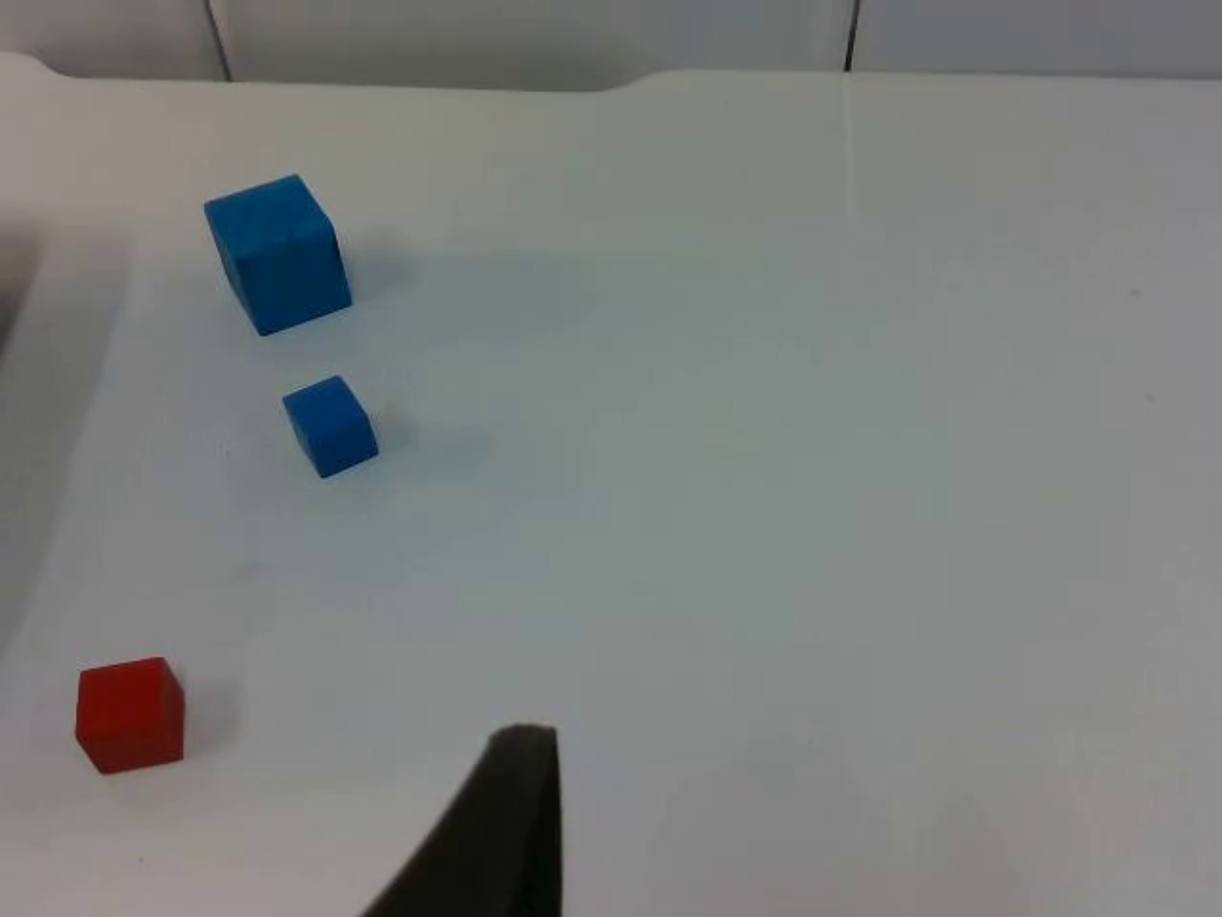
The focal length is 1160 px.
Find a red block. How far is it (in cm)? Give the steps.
Position in the image: (130, 717)
Opposite edges: (120, 663), (139, 768)
Size in pixels = sqrt((139 - 120)^2 + (768 - 663)^2) = 107 px
Physical size ≈ 3.9 cm
Distance from the camera = focal length * physical size / size in pixels = 1160 * 3.9 / 107 = 42.3 cm
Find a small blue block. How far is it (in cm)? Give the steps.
Position in the image: (333, 426)
Opposite edges: (314, 385), (350, 467)
Size in pixels = sqrt((350 - 314)^2 + (467 - 385)^2) = 90 px
Physical size ≈ 4.0 cm
Distance from the camera = focal length * physical size / size in pixels = 1160 * 4.0 / 90 = 51.6 cm
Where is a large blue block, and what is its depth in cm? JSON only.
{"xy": [279, 253], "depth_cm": 54.9}
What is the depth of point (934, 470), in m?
0.520
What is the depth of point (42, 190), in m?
0.669
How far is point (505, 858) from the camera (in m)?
0.087
